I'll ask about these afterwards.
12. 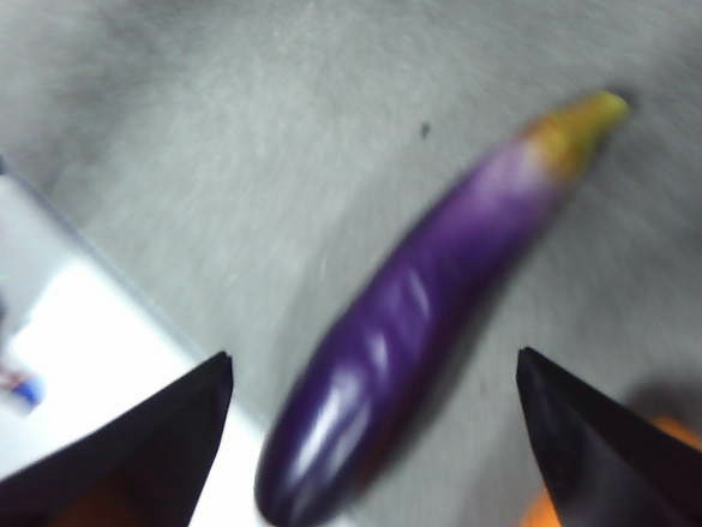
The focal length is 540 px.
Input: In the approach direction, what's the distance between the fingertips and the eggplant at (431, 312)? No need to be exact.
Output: About 72 millimetres along the axis.
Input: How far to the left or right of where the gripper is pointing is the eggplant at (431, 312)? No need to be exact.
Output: Probably 20 millimetres right.
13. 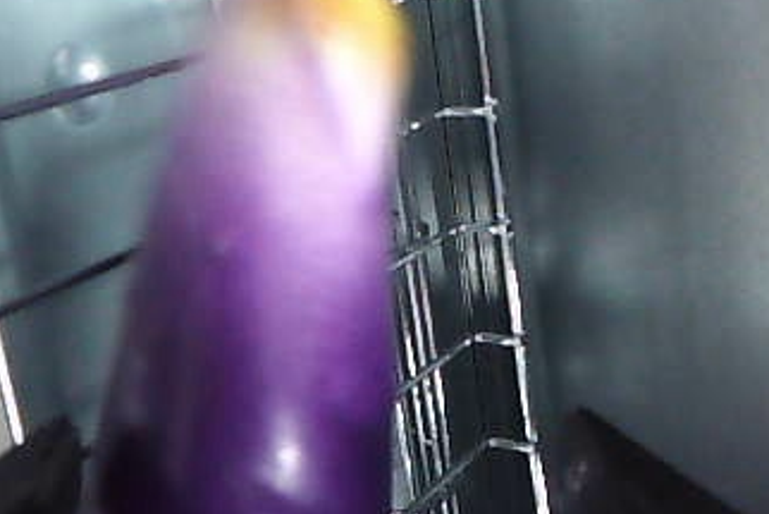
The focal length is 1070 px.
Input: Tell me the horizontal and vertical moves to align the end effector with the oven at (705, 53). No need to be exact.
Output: Move 89 millimetres right and 11 millimetres up.
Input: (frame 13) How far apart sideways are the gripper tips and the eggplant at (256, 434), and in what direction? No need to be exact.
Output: That's 8 millimetres left.
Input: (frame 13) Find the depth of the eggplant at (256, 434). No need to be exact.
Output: Roughly 112 millimetres.
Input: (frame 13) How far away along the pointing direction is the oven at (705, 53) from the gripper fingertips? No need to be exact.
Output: Approx. 141 millimetres.
